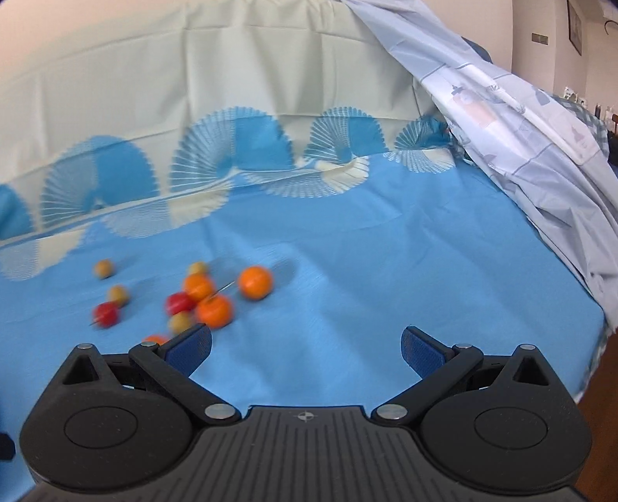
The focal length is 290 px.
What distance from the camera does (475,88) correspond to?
0.55m

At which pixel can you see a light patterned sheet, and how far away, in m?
(525, 153), 0.509 m

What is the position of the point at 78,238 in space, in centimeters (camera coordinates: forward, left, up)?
(41.8, 42.7, 2.7)

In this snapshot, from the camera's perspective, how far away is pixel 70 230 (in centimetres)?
42.8

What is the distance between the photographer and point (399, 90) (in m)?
0.70

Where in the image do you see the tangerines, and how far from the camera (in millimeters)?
[254,283], 311 millimeters

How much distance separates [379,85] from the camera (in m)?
0.67

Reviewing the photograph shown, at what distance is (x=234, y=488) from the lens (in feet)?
0.11

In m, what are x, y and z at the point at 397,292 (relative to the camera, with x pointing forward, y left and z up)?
(0.324, -0.102, -0.048)

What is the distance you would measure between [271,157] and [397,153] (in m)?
0.29

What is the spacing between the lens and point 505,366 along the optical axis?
2.68 inches

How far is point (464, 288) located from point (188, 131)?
0.55m

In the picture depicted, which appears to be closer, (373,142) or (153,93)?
(153,93)

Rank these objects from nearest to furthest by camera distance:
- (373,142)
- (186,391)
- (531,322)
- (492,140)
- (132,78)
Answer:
(186,391) → (531,322) → (132,78) → (492,140) → (373,142)

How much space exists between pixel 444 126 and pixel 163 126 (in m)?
0.78

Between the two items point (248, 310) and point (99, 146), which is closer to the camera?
point (248, 310)

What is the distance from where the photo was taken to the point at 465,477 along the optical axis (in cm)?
3.3

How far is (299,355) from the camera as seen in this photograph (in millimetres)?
258

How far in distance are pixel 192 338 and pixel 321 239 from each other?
1.027 feet
